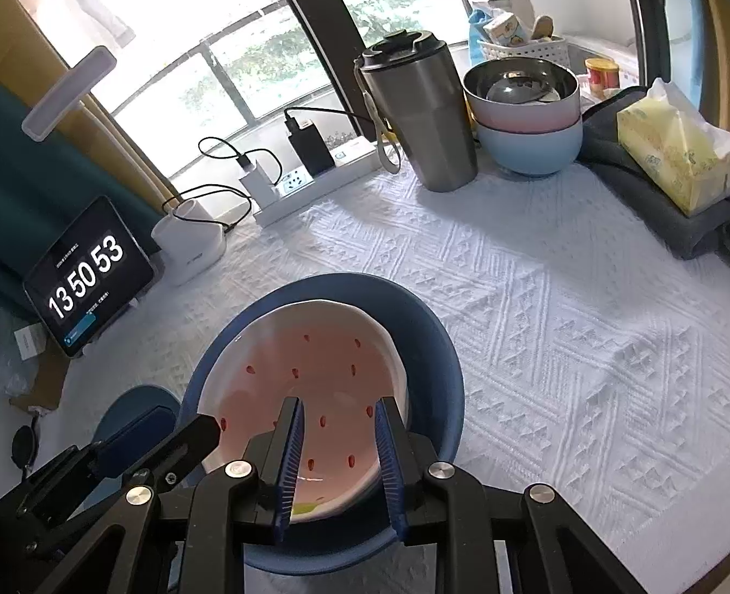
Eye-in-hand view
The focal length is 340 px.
> farther from camera: the spot at (240, 209) or the spot at (329, 250)?
the spot at (240, 209)
> closer one? the spot at (449, 380) / the spot at (221, 218)
the spot at (449, 380)
> Nearer to camera: the spot at (531, 326), or the spot at (385, 85)?
the spot at (531, 326)
> Give me the range from the camera to the spot at (238, 403). Answer in inches.
6.7 inches
> Q: distance between the spot at (240, 209) and the spot at (238, 403)? Answer in inches.
14.9 inches
